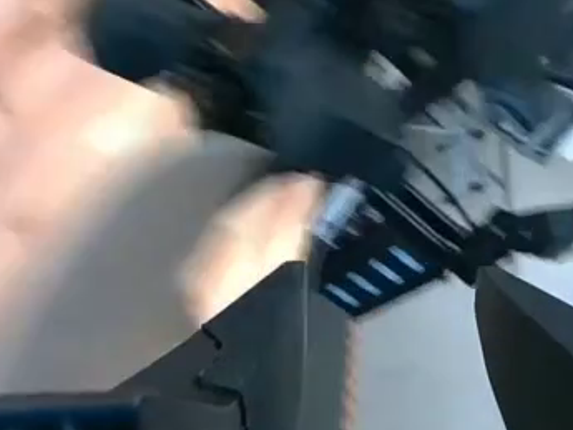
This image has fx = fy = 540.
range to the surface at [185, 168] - 54.7 cm
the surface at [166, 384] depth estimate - 6.3 cm
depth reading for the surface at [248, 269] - 54.2 cm
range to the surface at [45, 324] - 39.6 cm
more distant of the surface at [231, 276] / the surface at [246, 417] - the surface at [231, 276]
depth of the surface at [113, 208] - 47.4 cm
